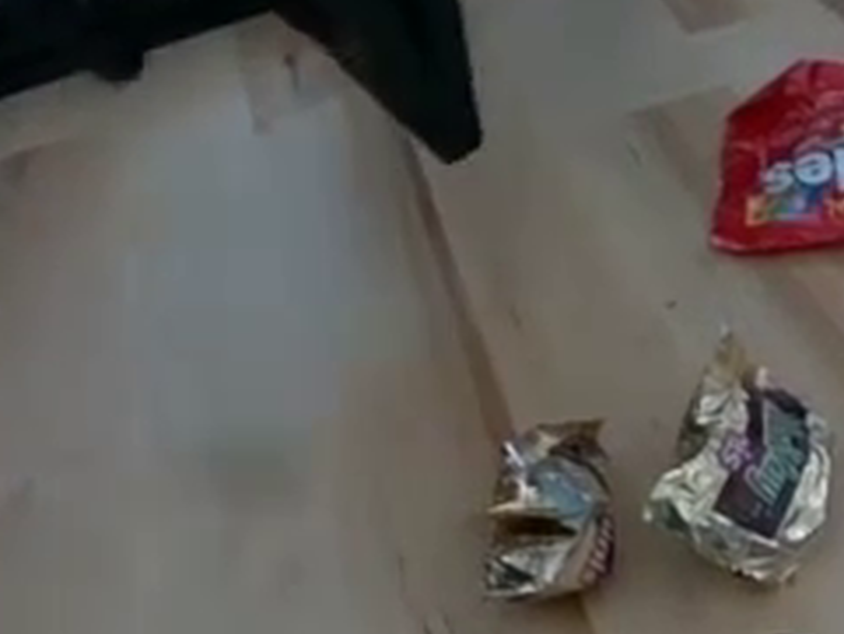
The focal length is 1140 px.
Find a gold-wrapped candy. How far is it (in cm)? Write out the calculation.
Pixel: (737, 499)
Edge pixels: (683, 429), (824, 499)
Size in pixels = √((824 − 683)² + (499 − 429)²) = 157 px
True size ≈ 3.0 cm
Distance from the camera = focal length × true size / size in pixels = 1140 × 3.0 / 157 = 21.8 cm
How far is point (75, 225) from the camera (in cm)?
35.6
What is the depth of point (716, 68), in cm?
33.8
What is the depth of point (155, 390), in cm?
29.8
